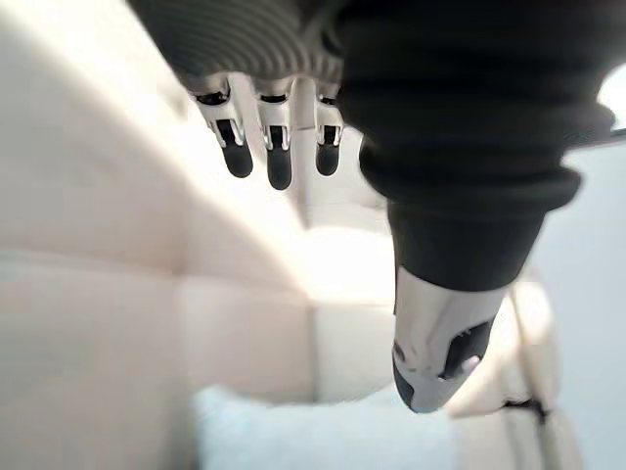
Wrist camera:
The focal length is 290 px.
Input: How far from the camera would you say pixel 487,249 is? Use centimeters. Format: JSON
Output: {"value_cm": 6.3}
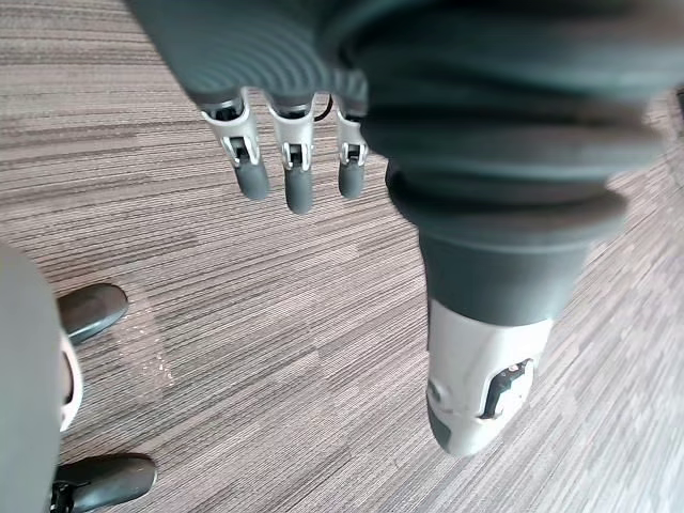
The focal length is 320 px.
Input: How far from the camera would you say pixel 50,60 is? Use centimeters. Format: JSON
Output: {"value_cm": 48.6}
